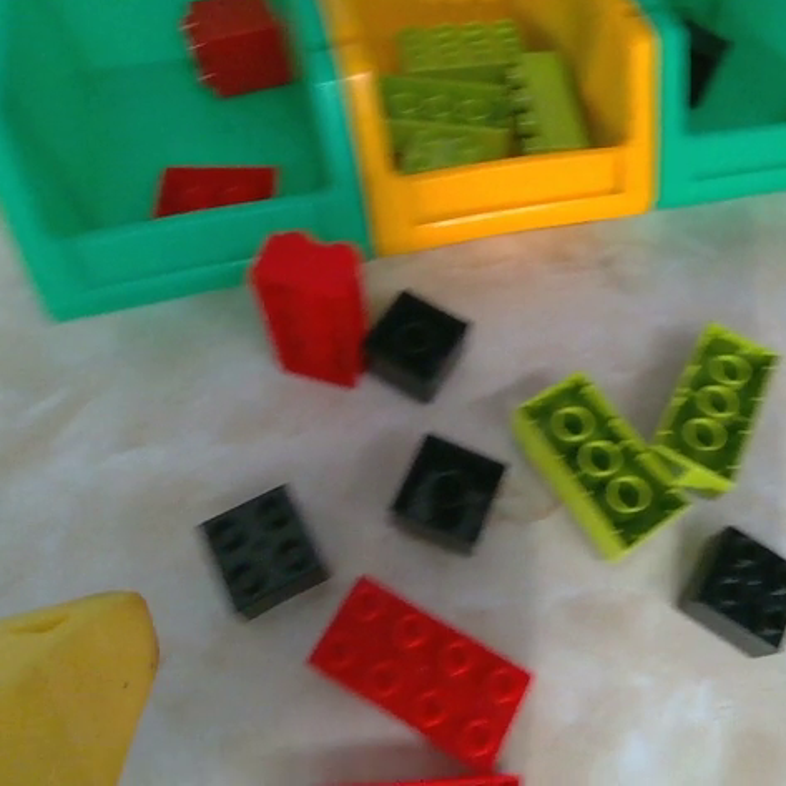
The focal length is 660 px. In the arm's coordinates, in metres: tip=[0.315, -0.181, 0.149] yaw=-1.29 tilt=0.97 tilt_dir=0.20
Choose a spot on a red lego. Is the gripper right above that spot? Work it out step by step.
Red lego: at (383, 648)
Where the gripper would land: (429, 694)
Gap right in the picture ≈ -0.015 m
Gap up in the picture ≈ 0.013 m
Picture right, in the arm's axes = (cos(yaw), sin(yaw)) = (cos(-1.29), sin(-1.29)) = (0.277, -0.961)
Picture up, in the arm's axes = (-sin(yaw), cos(yaw)) = (0.961, 0.277)
Move = gap right · picture right + gap up · picture up = -0.015 · (0.277, -0.961) + 0.013 · (0.961, 0.277) = (0.008, 0.018) m
New position = tip + move = (0.315, -0.181) + (0.008, 0.018) = (0.323, -0.163) m
Length of the move = √(0.008² + 0.018²) = 0.01970 m
Lined up (within 0.02 m)? 0.01970 < 0.02, so yes
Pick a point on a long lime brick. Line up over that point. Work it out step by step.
Long lime brick: at (615, 487)
Where the gripper would land: (429, 694)
Gap right in the picture ≈ 0.063 m
Gap up in the picture ≈ 0.068 m
Picture right, in the arm's axes = (cos(yaw), sin(yaw)) = (cos(-1.29), sin(-1.29)) = (0.277, -0.961)
Picture up, in the arm's axes = (-sin(yaw), cos(yaw)) = (0.961, 0.277)
Move = gap right · picture right + gap up · picture up = 0.063 · (0.277, -0.961) + 0.068 · (0.961, 0.277) = (0.083, -0.042) m
New position = tip + move = (0.315, -0.181) + (0.083, -0.042) = (0.398, -0.223) m
Length of the move = √(0.083² + (-0.042)²) = 0.093 m
Lined up before moving (within 0.02 m)? 0.093 ≥ 0.02, so no
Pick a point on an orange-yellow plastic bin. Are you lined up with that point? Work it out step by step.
Orange-yellow plastic bin: at (609, 45)
Where the gripper would land: (429, 694)
Gap right in the picture ≈ 0.060 m
Gap up in the picture ≈ 0.241 m
Picture right, in the arm's axes = (cos(yaw), sin(yaw)) = (cos(-1.29), sin(-1.29)) = (0.277, -0.961)
Picture up, in the arm's axes = (-sin(yaw), cos(yaw)) = (0.961, 0.277)
Move = gap right · picture right + gap up · picture up = 0.060 · (0.277, -0.961) + 0.241 · (0.961, 0.277) = (0.248, 0.009) m
New position = tip + move = (0.315, -0.181) + (0.248, 0.009) = (0.563, -0.172) m
Length of the move = √(0.248² + 0.009²) = 0.248 m
Lined up (within 0.02 m)? 0.248 ≥ 0.02, so no
